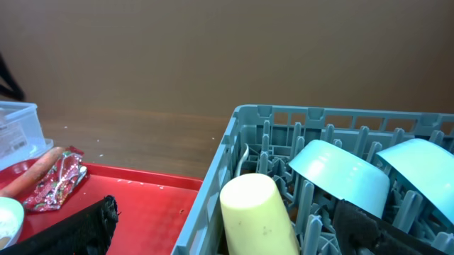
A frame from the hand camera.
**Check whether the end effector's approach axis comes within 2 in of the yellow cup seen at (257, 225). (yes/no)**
No.

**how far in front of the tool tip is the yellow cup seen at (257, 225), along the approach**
7.8 cm.

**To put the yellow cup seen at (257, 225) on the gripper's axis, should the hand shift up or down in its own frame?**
Down.

